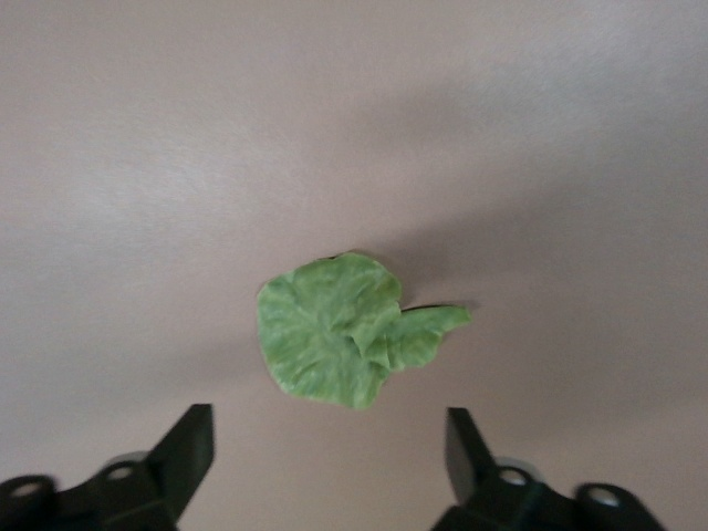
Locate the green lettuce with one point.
(x=343, y=329)
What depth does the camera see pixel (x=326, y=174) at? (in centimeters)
It's 26.8 cm away.
